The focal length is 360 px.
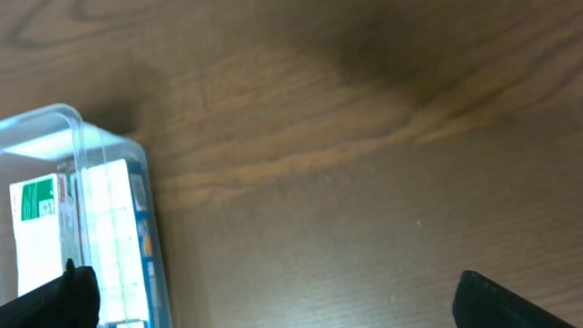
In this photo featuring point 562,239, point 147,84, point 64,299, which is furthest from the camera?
point 147,84

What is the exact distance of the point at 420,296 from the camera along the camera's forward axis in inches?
11.17

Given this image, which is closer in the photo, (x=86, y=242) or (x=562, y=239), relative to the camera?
(x=562, y=239)

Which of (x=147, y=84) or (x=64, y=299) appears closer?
(x=64, y=299)

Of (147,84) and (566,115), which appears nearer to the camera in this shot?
(566,115)

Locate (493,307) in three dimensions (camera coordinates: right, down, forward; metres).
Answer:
(0.044, 0.032, 0.081)

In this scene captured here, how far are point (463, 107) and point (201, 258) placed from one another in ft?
0.840

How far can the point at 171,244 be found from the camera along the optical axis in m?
0.332

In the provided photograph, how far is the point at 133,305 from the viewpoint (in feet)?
0.981

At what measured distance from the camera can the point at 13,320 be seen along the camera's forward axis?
0.066m

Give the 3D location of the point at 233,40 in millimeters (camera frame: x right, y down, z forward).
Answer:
(-55, -117, 341)

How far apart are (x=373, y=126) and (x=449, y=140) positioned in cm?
6.0

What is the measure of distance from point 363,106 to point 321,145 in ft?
0.158

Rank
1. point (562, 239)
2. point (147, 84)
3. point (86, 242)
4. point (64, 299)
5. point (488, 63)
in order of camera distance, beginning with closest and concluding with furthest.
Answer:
1. point (64, 299)
2. point (562, 239)
3. point (488, 63)
4. point (86, 242)
5. point (147, 84)

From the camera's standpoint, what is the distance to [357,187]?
30.3 cm

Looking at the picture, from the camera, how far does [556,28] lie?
285 millimetres

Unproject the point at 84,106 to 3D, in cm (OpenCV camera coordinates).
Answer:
(-21.8, -6.0, 36.9)

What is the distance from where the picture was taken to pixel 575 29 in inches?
11.10

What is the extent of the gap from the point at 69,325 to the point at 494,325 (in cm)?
9.5

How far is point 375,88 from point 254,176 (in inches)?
5.04

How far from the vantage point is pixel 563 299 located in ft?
0.867

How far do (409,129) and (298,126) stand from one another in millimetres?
93

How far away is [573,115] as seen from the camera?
0.905ft
